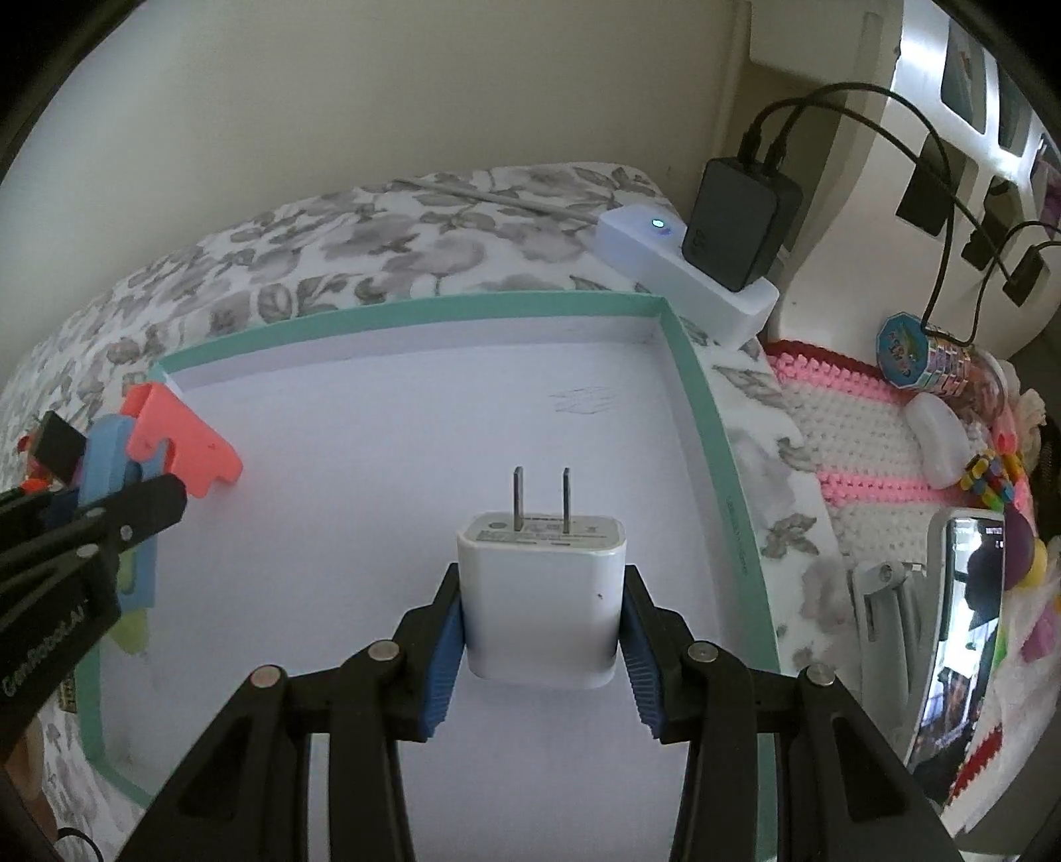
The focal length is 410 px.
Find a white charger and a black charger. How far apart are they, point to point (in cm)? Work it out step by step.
White charger: at (539, 579), depth ~ 9.0 cm
Black charger: at (746, 207), depth ~ 14.1 cm
Offset in the image plane ~ 17.3 cm
Depth offset = 14.1 - 9.0 = 5.1 cm
Distance = sqrt(offset in the image plane**2 + depth offset**2) = sqrt(17.3**2 + 5.1**2) = 18.0 cm
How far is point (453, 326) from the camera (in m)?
0.182
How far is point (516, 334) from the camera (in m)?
0.186
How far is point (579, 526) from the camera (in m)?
0.100
